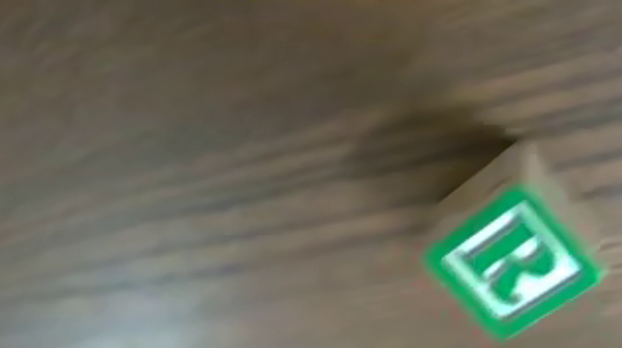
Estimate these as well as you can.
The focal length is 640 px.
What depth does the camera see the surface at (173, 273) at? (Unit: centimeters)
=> 20.8 cm
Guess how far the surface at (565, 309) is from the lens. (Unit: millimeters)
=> 175 mm
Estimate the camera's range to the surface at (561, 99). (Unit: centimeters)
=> 15.8 cm
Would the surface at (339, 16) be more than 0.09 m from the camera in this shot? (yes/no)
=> Yes
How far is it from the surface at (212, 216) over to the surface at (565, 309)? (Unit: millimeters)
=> 107 mm
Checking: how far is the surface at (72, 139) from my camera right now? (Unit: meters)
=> 0.201 m
